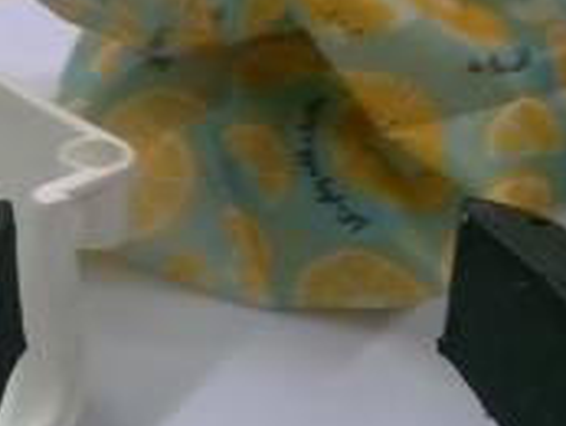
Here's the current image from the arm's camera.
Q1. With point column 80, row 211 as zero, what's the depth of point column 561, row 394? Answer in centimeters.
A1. About -8.6cm

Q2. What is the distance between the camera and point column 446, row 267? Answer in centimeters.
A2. About 23.8cm

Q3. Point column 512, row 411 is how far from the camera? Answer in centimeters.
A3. About 9.2cm

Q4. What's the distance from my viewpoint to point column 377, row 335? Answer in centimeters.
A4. About 26.6cm

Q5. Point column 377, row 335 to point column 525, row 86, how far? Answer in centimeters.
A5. About 10.1cm

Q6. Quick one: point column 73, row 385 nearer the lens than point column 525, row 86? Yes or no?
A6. Yes

